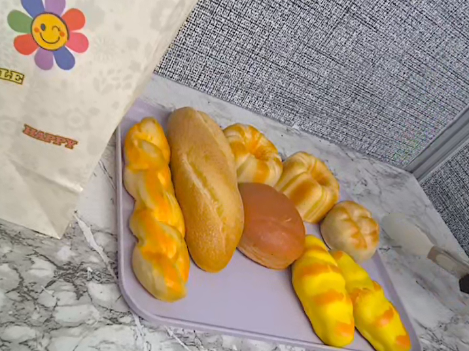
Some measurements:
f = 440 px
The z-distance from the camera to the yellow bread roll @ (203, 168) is 43.3 cm.
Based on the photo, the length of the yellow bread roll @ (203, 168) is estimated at 17.6 cm.
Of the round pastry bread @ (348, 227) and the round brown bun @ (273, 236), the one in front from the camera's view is the round brown bun.
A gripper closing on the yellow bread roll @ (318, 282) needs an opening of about 4.9 cm.
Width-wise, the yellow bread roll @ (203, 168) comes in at 6.0 cm.
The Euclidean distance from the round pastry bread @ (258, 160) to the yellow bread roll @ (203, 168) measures 9.9 cm.
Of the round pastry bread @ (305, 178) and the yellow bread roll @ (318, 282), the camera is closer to the yellow bread roll.
